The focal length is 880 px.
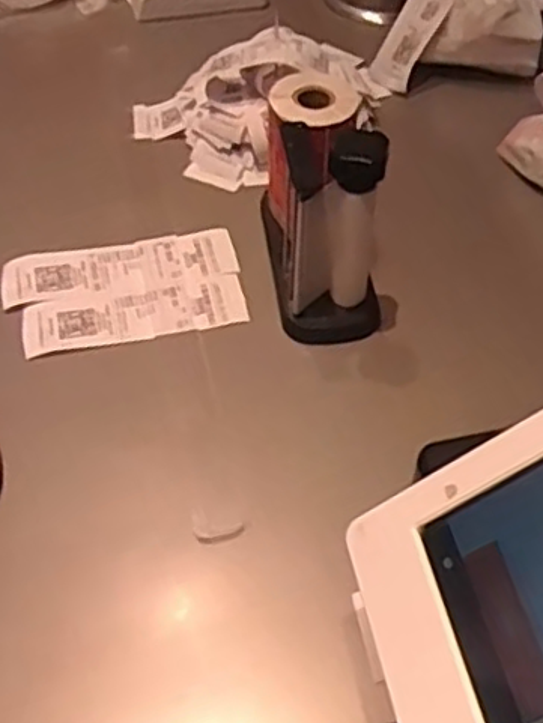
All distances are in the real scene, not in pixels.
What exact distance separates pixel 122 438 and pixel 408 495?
12.50 inches

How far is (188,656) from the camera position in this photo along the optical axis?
0.542 meters

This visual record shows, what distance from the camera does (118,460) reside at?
63.0cm

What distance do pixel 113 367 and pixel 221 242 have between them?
15.0cm

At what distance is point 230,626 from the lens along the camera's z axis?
55.2 cm

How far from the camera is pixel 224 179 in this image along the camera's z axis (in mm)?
819

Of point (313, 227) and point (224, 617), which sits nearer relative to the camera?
point (224, 617)

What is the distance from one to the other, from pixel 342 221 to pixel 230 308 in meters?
0.136

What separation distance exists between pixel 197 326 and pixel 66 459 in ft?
0.483

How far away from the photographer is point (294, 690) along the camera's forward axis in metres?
0.528

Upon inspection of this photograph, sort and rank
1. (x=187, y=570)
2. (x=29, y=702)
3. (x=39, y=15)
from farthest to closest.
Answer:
(x=39, y=15) → (x=187, y=570) → (x=29, y=702)

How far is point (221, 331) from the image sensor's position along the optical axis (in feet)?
2.304

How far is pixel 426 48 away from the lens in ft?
2.902

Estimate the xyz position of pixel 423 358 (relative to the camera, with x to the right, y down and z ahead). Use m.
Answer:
(0.120, -0.002, 0.690)

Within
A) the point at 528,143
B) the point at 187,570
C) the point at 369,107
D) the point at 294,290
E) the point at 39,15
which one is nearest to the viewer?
the point at 187,570

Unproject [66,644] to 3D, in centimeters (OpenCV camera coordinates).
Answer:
(-12.3, 17.0, 54.9)

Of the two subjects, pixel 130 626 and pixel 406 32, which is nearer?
pixel 130 626

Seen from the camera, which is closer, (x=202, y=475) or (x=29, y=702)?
(x=29, y=702)

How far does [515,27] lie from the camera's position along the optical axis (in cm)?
84.5

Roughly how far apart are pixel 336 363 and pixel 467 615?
35.7 centimetres

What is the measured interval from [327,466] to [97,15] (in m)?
0.667

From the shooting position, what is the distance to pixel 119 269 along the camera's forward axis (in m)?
0.739

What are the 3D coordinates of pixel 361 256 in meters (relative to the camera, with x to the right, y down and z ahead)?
(0.068, -0.079, 0.653)
